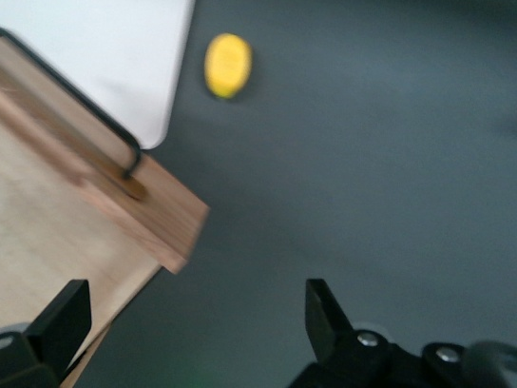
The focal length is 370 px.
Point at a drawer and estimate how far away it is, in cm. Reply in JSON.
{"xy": [12, 206], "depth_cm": 38.2}
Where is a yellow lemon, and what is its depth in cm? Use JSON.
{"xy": [229, 64], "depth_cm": 48.9}
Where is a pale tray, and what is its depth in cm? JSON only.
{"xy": [81, 26], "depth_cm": 53.4}
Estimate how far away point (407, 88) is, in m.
0.511
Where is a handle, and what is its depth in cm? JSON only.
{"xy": [71, 91], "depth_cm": 29.1}
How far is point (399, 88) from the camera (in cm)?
51.2
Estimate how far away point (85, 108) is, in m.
0.320
